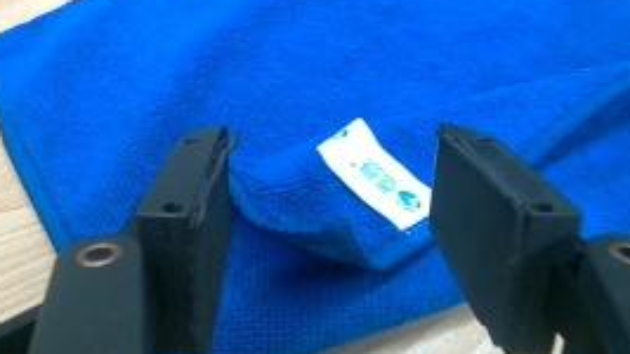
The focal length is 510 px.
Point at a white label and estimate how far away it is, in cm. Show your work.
Position in the image: (364, 166)
Opposite edges: (337, 134), (421, 221)
Size in pixels = √((421 − 337)² + (221 − 134)²) = 121 px
Physical size ≈ 4.0 cm
Distance = focal length × physical size ÷ size in pixels = 510 × 4.0 ÷ 121 = 16.9 cm
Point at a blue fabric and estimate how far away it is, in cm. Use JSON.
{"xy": [449, 1], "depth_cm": 22.1}
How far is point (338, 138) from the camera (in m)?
0.175
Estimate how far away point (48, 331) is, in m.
0.055
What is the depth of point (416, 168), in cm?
16.7
